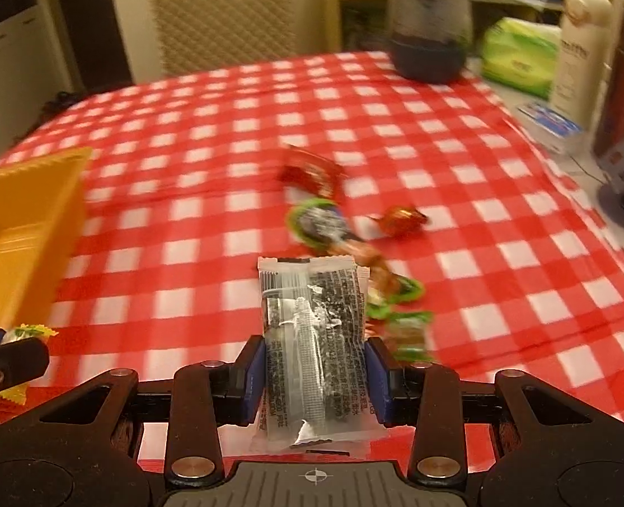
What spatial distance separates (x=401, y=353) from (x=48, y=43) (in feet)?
11.134

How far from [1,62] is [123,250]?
2653 millimetres

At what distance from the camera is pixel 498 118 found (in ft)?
1.489

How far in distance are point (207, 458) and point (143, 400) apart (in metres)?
0.031

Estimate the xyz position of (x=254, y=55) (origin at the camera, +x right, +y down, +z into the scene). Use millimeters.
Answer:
(-174, -601, 1160)

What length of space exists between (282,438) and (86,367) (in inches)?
8.19

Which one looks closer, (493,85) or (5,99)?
(493,85)

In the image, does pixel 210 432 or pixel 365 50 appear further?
pixel 365 50

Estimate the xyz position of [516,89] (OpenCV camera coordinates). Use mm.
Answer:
(313, -249, 549)

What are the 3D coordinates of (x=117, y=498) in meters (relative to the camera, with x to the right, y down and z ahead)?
(-0.028, 0.035, 0.047)

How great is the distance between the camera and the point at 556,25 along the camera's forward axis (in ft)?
3.392

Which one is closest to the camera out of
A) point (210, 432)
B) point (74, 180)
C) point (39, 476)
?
point (39, 476)

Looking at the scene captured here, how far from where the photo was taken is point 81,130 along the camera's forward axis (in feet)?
1.824

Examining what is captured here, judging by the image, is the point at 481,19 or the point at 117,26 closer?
the point at 481,19

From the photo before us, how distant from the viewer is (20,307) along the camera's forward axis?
0.239 m

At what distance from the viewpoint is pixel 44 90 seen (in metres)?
2.427

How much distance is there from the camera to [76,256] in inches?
13.80

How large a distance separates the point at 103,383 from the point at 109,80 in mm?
3509

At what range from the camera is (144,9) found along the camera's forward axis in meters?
1.216

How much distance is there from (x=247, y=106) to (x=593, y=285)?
1.508 feet

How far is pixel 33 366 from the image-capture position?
158 millimetres

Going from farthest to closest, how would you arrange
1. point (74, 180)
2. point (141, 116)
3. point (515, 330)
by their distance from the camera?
point (141, 116) → point (74, 180) → point (515, 330)

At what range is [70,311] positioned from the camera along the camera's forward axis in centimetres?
30.3
